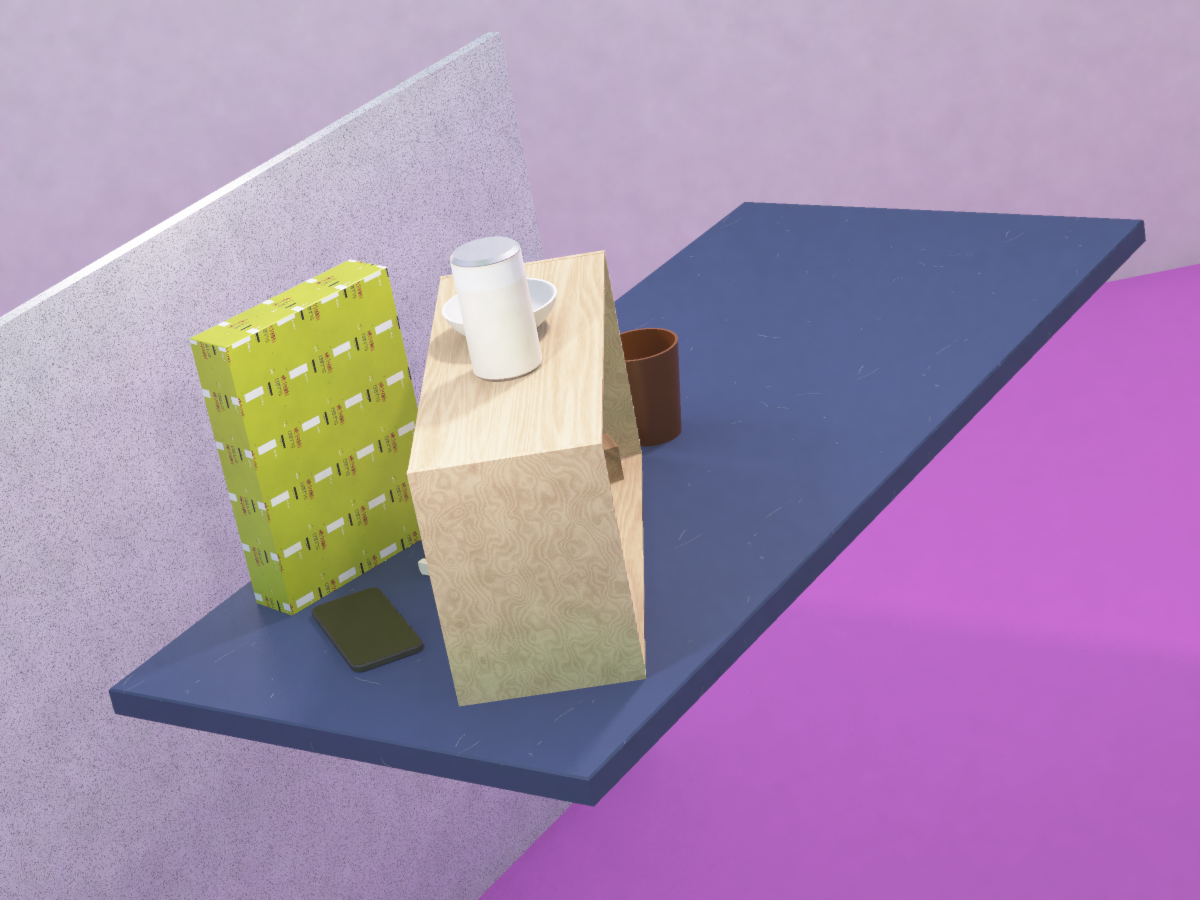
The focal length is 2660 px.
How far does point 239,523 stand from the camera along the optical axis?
2641mm

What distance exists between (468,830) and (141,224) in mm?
1838

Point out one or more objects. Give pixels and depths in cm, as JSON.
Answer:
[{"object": "phone", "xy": [367, 629], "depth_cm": 257.2}, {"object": "can", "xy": [496, 309], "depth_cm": 244.1}]

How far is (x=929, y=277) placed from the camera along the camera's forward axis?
10.361 ft

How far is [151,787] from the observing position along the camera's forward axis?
3.157 m

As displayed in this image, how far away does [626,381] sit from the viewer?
110.21 inches

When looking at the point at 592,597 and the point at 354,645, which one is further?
the point at 354,645

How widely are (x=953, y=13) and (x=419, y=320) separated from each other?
6.414 ft

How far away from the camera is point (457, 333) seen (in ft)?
8.548

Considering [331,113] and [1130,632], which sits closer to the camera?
[1130,632]

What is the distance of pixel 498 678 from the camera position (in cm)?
241.0

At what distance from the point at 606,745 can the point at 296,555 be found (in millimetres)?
467

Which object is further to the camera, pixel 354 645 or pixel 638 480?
pixel 638 480

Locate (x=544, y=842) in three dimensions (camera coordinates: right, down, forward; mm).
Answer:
(-80, 568, 3855)

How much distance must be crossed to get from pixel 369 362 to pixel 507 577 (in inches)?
15.03

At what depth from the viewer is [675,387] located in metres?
2.846

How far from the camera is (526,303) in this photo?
245.9cm

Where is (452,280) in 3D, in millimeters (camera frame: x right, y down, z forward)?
(-152, -175, 2742)
